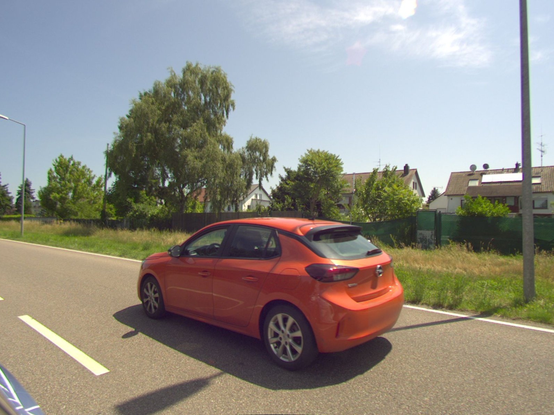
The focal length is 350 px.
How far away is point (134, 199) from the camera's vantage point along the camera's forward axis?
1562 inches

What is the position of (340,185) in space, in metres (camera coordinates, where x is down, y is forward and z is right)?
(-1.31, 20.94, 3.89)

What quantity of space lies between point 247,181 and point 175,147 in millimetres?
7870

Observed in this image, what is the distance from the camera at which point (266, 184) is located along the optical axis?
106ft

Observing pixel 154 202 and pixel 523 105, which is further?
pixel 154 202

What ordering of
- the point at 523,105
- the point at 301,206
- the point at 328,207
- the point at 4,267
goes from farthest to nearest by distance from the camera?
the point at 301,206 > the point at 328,207 > the point at 4,267 > the point at 523,105

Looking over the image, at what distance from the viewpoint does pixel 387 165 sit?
21.9 meters

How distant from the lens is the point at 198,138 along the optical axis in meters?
26.7

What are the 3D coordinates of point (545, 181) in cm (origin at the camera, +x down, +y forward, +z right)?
(-312, 4274, 3328)

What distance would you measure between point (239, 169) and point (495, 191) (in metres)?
33.1

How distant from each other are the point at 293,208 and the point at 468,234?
12.1 meters

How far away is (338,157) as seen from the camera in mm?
21157

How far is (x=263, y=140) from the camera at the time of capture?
32.2 meters

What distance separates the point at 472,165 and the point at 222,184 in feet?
127

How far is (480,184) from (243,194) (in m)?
35.3

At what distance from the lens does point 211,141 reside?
27.8 meters

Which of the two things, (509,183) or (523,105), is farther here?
(509,183)

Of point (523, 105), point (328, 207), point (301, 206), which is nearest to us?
point (523, 105)

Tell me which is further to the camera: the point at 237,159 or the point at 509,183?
the point at 509,183

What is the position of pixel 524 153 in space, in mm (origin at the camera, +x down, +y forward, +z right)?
(-855, 5579, 4003)

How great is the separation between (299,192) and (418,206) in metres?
6.54

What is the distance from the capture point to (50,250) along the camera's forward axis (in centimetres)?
1698

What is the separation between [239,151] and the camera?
107 ft
